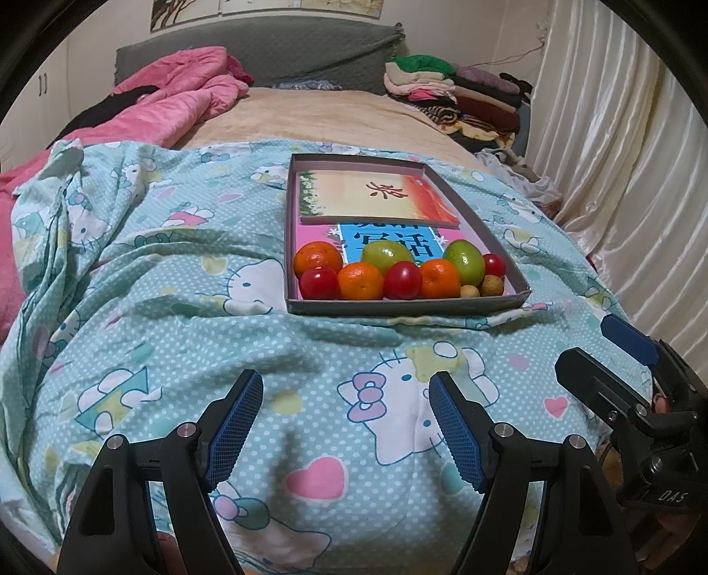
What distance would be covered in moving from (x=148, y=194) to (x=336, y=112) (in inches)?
28.90

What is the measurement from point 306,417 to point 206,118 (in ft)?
3.098

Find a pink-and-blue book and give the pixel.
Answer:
(385, 234)

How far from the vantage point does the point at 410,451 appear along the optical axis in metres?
0.157

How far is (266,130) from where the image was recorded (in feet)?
1.753

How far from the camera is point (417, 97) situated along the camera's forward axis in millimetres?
1233

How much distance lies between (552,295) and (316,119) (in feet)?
2.465

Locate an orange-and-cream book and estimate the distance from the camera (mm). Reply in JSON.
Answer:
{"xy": [376, 197], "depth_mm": 334}

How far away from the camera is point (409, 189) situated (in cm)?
36.7

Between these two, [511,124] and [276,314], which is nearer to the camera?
[276,314]

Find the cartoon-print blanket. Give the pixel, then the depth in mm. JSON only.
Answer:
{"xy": [176, 309], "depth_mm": 183}

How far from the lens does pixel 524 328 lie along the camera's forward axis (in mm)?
236

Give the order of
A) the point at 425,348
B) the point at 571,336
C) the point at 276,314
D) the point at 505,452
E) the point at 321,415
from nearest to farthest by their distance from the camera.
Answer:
the point at 505,452
the point at 321,415
the point at 276,314
the point at 425,348
the point at 571,336

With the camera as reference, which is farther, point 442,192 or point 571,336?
point 442,192

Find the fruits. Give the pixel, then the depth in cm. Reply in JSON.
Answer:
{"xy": [398, 274], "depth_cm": 19.3}

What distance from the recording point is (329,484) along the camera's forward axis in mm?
135

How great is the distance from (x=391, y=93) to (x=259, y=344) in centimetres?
194.3

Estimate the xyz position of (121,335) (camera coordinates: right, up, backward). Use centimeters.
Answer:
(-18.3, -2.6, -16.3)

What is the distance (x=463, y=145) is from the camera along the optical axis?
134.5 cm

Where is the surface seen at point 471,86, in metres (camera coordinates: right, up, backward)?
(0.771, 1.359, -1.185)

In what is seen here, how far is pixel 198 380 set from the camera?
14.6cm

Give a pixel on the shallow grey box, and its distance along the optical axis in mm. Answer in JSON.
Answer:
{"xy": [407, 305], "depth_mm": 197}
